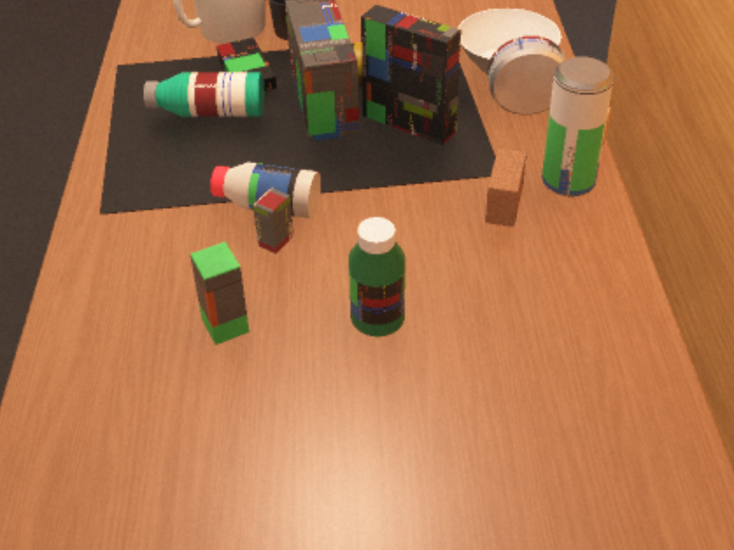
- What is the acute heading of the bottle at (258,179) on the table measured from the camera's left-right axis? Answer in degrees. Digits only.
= 14
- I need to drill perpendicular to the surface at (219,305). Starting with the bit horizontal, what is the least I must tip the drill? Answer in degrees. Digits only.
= 1
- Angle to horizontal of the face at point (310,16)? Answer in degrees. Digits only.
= 0
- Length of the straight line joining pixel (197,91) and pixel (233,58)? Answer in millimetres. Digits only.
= 109
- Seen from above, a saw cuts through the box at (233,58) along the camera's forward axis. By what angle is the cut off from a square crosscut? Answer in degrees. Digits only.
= 69
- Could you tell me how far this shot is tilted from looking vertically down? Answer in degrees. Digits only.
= 45
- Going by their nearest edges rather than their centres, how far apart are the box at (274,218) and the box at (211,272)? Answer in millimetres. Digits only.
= 75
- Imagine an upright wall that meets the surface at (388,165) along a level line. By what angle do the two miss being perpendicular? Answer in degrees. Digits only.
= 0
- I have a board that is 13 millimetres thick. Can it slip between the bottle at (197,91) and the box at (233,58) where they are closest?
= No
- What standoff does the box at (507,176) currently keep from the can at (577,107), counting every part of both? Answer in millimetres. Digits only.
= 20
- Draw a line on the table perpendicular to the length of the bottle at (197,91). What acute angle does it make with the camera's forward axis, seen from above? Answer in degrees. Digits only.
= 2
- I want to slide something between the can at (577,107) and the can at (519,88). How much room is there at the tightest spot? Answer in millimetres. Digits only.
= 86
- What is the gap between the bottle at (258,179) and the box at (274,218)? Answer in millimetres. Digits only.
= 6
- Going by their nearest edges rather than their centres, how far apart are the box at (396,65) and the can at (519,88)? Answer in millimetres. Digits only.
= 48
